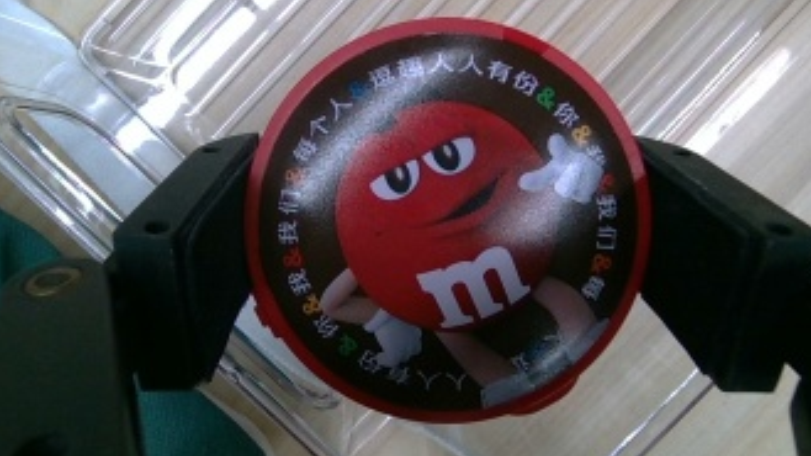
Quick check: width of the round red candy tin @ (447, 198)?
5.6 cm.
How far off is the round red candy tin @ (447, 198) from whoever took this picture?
7.1 cm.
